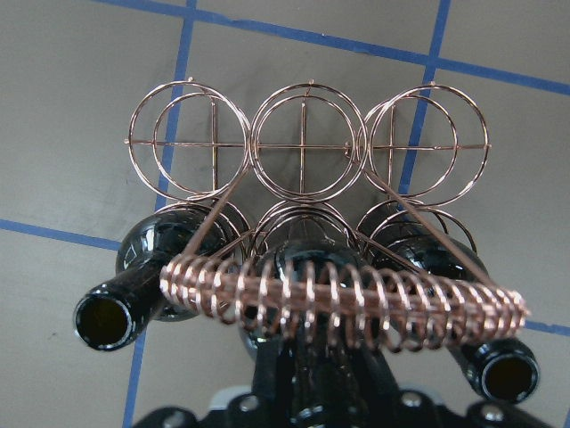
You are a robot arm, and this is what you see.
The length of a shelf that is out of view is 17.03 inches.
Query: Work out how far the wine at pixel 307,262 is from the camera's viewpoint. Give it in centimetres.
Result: around 17.9 cm
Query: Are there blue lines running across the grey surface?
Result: Yes, there are.
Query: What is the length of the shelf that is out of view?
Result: 17.03 inches
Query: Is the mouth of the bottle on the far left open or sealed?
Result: The mouth of that bottle is open.
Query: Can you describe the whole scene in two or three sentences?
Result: A copper-coloured wire rack with circular holders and a coil-wrapped handle stands on a grey surface crossed by blue lines. Dark glass bottles sit in the front holders, while the back holders are empty. Part of a black gripper shows at the bottom edge.
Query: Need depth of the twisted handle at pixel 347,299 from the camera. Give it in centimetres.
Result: around 10.2 cm
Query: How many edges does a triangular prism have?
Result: A triangular prism has nine edges.
